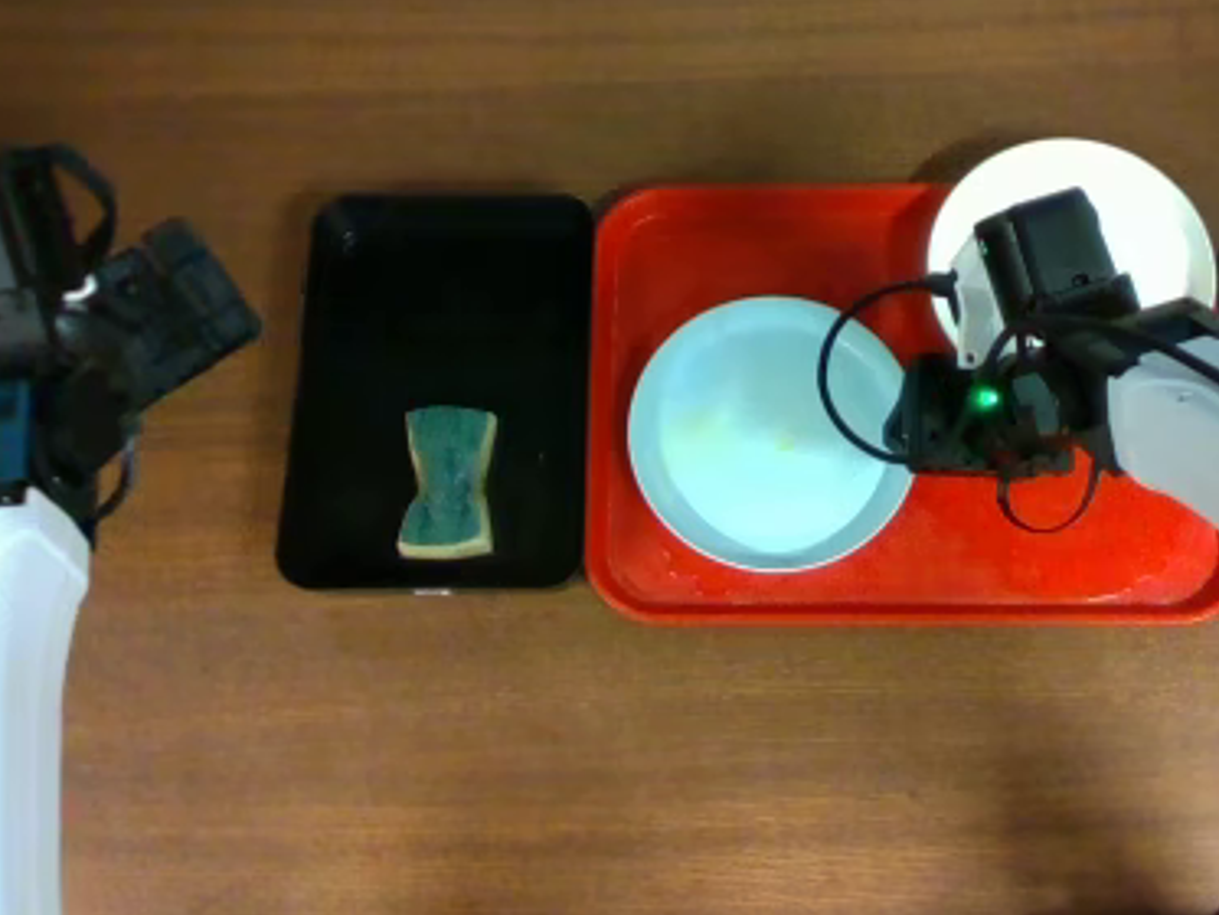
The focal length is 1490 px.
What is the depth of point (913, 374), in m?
0.831
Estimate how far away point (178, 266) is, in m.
0.703
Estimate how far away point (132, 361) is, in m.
0.645
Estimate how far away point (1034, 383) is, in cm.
69.3
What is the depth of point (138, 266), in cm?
67.4
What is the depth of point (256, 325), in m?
0.710
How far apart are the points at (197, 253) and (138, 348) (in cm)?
6.0
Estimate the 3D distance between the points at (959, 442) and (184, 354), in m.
0.407
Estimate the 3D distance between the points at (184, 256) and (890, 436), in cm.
42.4
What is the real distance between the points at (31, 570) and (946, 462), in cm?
48.7
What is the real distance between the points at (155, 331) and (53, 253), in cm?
10.9
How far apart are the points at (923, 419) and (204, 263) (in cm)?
38.2
